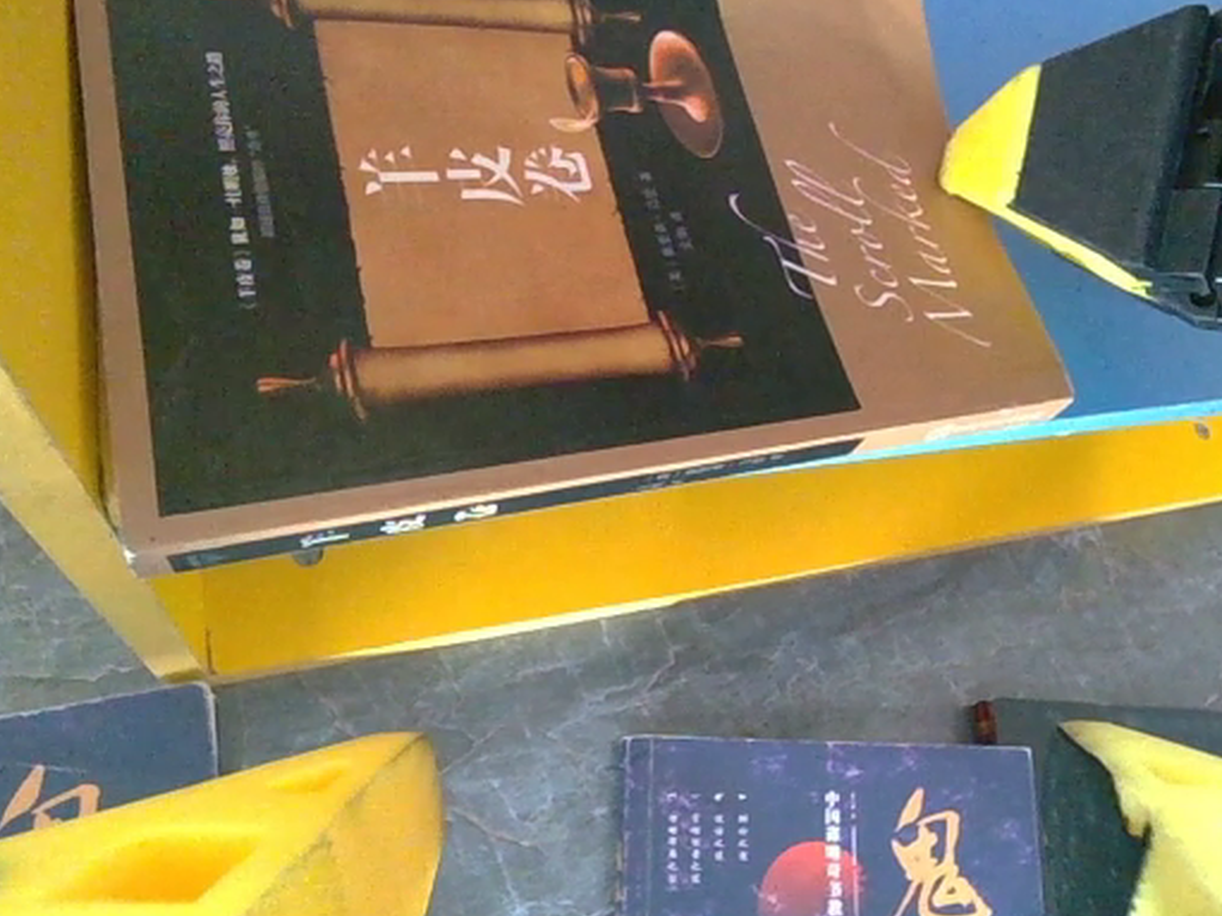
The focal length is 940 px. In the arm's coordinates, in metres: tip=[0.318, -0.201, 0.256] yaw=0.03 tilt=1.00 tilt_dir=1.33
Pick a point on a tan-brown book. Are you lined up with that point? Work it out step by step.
Tan-brown book: pixel (524, 211)
Where the gripper would land if it went straight down: (561, 843)
Error right in the picture: about -0.021 m
Error up in the picture: about 0.126 m
Picture right, in the arm's axes = (cos(yaw), sin(yaw)) = (cos(0.03), sin(0.03)) = (1.000, 0.030)
Picture up, in the arm's axes = (-sin(yaw), cos(yaw)) = (-0.030, 1.000)
Move = error right * picture right + error up * picture up = -0.021 * (1.000, 0.030) + 0.126 * (-0.030, 1.000) = (-0.025, 0.125) m
Goal = tip + move = (0.318, -0.201) + (-0.025, 0.125) = (0.293, -0.076) m
Length of the move = sqrt((-0.025)^2 + 0.125^2) = 0.127 m
Lined up (within 0.02 m)? 0.127 >= 0.02, so no
